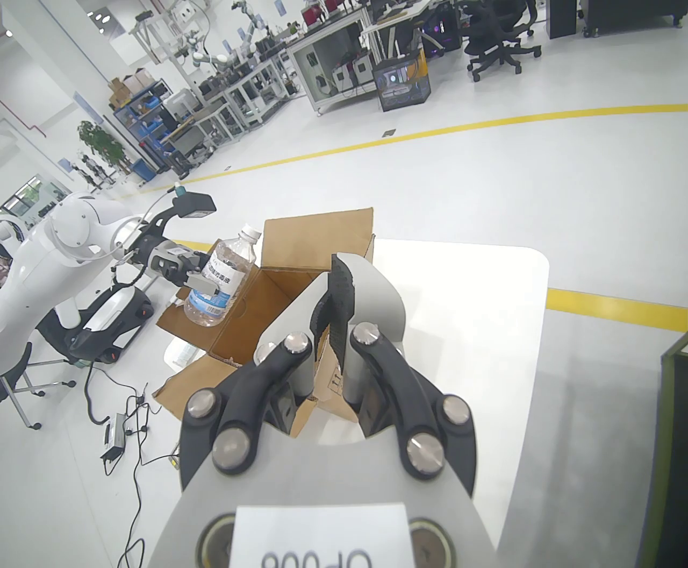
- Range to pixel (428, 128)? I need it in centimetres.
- About 225.3 centimetres
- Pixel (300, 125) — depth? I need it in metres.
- About 3.804 metres
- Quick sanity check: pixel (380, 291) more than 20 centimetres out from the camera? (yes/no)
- No
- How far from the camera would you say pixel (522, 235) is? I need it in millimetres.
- About 1264 millimetres
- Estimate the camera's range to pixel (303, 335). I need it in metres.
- About 0.088 metres
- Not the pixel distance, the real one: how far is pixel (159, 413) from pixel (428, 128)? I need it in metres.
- About 2.997 metres
